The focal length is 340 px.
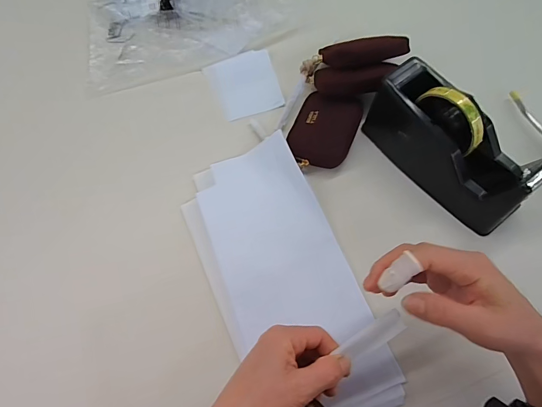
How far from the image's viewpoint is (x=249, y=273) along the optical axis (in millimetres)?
385

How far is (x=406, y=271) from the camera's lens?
9.72 inches

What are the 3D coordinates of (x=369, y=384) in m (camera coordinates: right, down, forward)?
(0.101, 0.185, 0.334)

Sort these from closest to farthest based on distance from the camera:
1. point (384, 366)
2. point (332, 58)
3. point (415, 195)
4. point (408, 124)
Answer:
point (384, 366) → point (408, 124) → point (415, 195) → point (332, 58)

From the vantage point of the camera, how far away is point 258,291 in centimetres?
37.7

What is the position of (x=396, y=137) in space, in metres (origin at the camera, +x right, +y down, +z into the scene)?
(0.149, -0.078, 0.398)

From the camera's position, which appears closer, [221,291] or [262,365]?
[262,365]

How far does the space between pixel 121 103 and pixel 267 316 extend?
38.7 centimetres

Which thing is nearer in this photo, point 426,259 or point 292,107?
point 426,259

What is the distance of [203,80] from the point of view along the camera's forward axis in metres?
0.523

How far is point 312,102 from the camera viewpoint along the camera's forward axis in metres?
0.457

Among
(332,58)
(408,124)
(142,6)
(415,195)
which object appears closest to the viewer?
(408,124)

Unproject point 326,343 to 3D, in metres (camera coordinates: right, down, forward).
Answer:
(0.048, 0.122, 0.286)

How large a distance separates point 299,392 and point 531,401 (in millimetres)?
202

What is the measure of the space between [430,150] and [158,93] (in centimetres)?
39.7

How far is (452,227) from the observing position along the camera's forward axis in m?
0.396

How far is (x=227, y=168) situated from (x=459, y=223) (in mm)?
294

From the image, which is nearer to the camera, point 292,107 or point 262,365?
point 262,365

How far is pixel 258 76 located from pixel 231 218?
0.763 feet

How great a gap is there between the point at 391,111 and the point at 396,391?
0.981 ft

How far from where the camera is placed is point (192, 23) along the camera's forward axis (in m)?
0.559

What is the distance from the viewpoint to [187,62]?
52.8 centimetres

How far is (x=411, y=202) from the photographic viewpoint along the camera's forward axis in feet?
1.353
